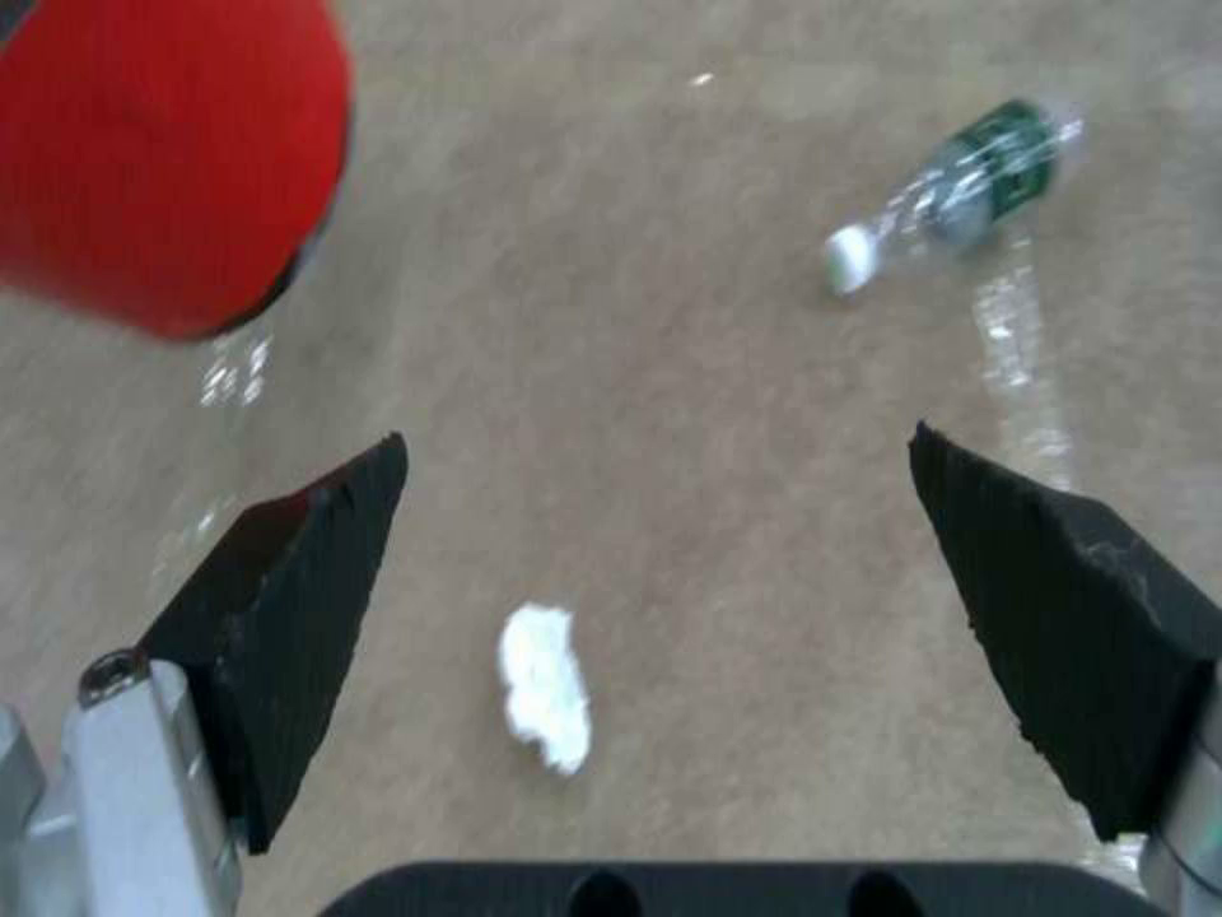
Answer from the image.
- Could you tell me the width of the tissue located at (545, 688)?
- about 4.4 centimetres
- What's the camera's distance to the bin located at (166, 153)?
- about 21.0 centimetres
- Distance of the tissue located at (545, 688) from the lens?
- about 33.4 centimetres
- How long would a straight line from the tissue located at (545, 688) to the bottle located at (955, 191) be?
- about 34.8 centimetres
